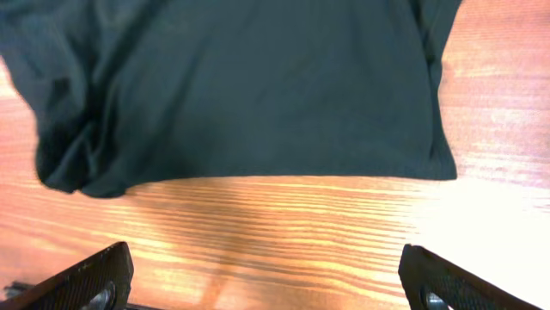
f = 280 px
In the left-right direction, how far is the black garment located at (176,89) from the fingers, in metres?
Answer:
0.121 m to the left
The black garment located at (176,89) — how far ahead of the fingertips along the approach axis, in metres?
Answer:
0.274 m
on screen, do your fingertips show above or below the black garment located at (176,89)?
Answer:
below
